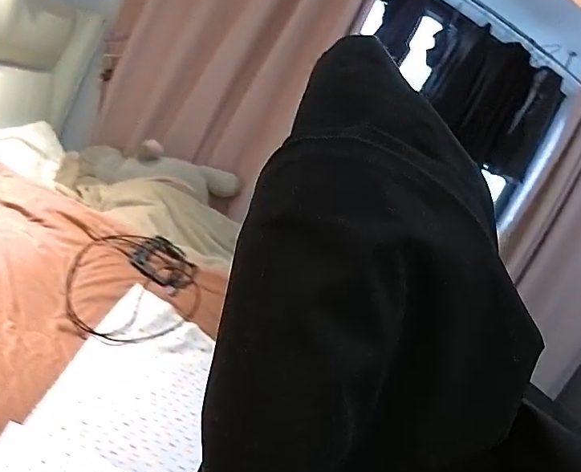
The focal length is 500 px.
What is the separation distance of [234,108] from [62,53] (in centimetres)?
65.9

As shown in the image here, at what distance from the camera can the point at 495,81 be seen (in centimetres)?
218.2

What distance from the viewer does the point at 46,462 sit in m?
0.518

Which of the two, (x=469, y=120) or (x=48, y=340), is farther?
(x=469, y=120)

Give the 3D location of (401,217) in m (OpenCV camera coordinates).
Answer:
(0.028, -0.005, 0.124)

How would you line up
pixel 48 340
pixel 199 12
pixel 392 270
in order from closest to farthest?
pixel 392 270 → pixel 48 340 → pixel 199 12

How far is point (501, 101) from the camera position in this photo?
7.236 ft

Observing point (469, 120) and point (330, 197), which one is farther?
point (469, 120)

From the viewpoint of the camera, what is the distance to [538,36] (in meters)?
2.188

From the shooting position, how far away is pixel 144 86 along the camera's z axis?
5.638 ft

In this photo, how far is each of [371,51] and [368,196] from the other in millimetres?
68

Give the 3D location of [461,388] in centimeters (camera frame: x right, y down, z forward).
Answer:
(5.3, 4.4, 13.9)

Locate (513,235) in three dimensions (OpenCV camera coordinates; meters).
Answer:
(0.899, -0.042, 1.860)

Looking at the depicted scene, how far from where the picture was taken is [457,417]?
14.1cm

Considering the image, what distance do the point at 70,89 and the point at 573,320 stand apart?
2.260 meters

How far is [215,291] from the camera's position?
1113mm

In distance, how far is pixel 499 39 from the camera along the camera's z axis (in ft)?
7.217

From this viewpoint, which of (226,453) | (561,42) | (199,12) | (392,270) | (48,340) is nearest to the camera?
(226,453)

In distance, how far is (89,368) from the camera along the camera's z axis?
2.534 ft

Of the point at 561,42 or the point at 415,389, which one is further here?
the point at 561,42

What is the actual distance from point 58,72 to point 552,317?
2190mm

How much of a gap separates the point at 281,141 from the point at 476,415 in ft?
5.625

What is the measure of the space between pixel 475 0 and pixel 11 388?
249.0cm
